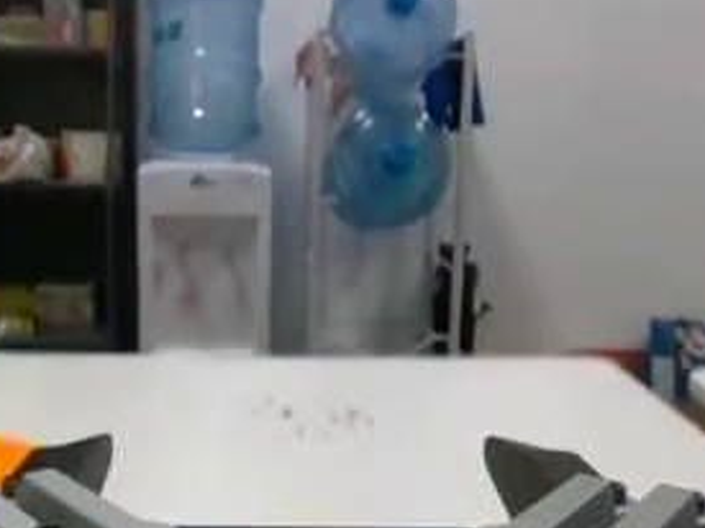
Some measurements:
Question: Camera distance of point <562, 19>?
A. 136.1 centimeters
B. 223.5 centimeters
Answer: B.

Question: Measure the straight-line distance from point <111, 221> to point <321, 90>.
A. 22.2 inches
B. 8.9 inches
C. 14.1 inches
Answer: A.

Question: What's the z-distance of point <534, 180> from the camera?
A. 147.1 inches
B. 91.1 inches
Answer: B.

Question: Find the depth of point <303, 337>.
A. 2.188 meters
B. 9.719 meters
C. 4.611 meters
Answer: A.

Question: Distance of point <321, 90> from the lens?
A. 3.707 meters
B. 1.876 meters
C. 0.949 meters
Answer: B.

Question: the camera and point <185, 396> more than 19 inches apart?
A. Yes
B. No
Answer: A.

